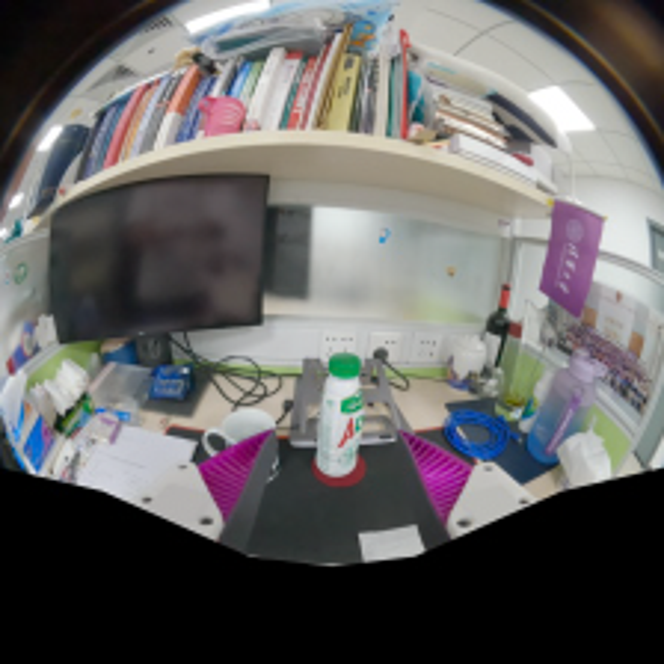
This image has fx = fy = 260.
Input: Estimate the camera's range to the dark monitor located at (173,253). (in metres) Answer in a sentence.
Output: Relative to the camera, the dark monitor located at (173,253) sits at a depth of 0.420m.
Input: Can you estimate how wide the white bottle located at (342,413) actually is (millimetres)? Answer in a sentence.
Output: The width across the white bottle located at (342,413) works out to 54mm.
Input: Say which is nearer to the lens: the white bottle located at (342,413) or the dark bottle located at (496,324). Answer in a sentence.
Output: Of the dark bottle located at (496,324) and the white bottle located at (342,413), the one nearer the lens is the white bottle.
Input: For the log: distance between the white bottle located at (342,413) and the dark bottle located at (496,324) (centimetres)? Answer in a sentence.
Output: Going straight from the white bottle located at (342,413) to the dark bottle located at (496,324) covers 50.5cm.
